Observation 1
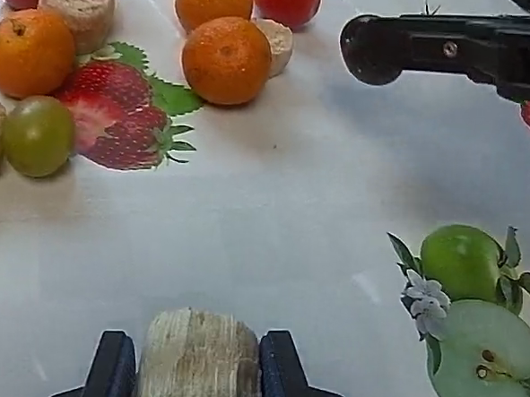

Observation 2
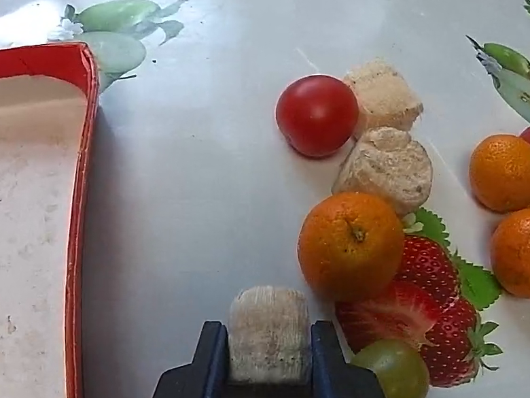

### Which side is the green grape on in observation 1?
left

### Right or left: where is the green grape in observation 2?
right

